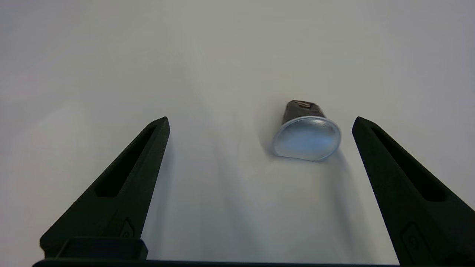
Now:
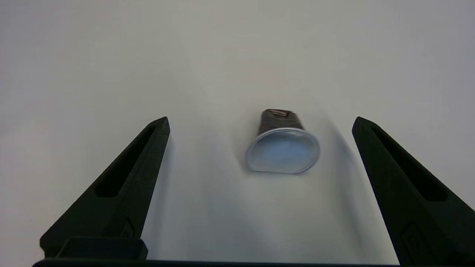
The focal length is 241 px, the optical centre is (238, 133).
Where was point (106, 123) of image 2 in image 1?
[129, 107]
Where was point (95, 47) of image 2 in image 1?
[119, 37]
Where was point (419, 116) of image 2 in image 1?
[421, 116]
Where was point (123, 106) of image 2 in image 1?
[145, 93]
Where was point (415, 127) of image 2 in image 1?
[417, 125]
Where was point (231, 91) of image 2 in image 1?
[245, 84]
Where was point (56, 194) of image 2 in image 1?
[84, 168]
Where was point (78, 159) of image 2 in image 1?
[103, 138]
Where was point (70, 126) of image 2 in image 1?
[96, 108]
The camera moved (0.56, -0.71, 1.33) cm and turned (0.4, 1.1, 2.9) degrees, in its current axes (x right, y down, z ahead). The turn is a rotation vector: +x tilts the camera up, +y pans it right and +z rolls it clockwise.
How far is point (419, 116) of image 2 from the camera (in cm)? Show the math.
In image 1: (421, 116)
Lens distortion: small
Corrected for the turn = (421, 116) rotated by (-0.4, -1.1, -2.9) degrees = (413, 109)
Disparity in y = 109 - 116 = -7 px, too small to triangulate
Depth by eye ≈ 18.2 cm
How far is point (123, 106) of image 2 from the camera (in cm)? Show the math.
In image 1: (145, 93)
Lens distortion: small
Corrected for the turn = (145, 93) rotated by (-0.4, -1.1, -2.9) degrees = (138, 99)
Disparity in x = 138 - 123 = 15 px
Pixels from centre = 138 - 238 = -100 px
Depth = (focal length × move right - pixels from centre × move ahead) / disparity = (241 × 0.56 - (-100) × 1.33) / 15 = (134.96 - (-133)) / 15 = 267.96 / 15 = 17.9 cm
